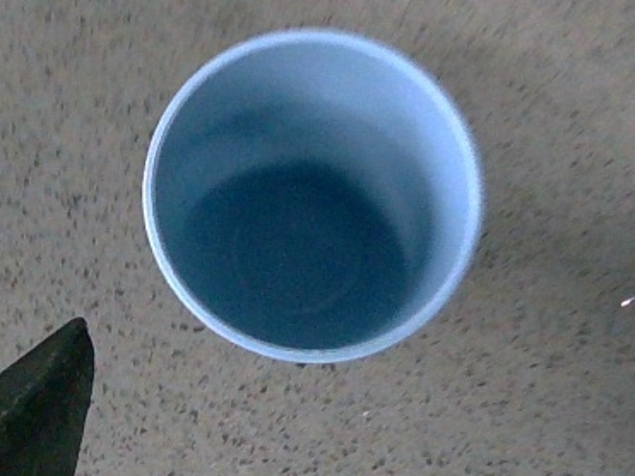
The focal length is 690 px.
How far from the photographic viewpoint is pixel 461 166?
162 millimetres

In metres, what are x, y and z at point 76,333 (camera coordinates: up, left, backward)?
(-0.013, 0.033, -0.094)

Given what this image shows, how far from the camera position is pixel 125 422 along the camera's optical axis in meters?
0.24

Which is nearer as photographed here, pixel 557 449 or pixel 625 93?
pixel 557 449

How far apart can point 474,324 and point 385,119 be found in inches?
4.07

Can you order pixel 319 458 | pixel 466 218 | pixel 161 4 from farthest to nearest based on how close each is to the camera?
pixel 161 4
pixel 319 458
pixel 466 218

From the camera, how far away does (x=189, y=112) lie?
162mm

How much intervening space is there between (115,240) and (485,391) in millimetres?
148

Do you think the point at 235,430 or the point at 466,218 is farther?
the point at 235,430

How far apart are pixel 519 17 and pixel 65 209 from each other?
202 millimetres

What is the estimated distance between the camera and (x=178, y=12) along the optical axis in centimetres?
27.7

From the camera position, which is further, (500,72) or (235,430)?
(500,72)

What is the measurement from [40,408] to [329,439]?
0.18m

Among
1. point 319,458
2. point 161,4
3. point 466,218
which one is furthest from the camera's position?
point 161,4

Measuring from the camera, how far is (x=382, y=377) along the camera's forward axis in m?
0.25

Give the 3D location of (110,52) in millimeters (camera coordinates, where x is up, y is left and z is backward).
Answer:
(75, 84, -272)

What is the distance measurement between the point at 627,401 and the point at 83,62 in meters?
0.25

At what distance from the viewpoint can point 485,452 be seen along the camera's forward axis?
0.25 meters

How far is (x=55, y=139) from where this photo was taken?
263mm

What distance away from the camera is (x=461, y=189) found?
164 mm

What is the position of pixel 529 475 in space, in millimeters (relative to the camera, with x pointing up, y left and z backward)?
(-84, -76, -249)

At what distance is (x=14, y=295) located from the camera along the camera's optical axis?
0.821ft

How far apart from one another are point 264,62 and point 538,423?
0.550 ft
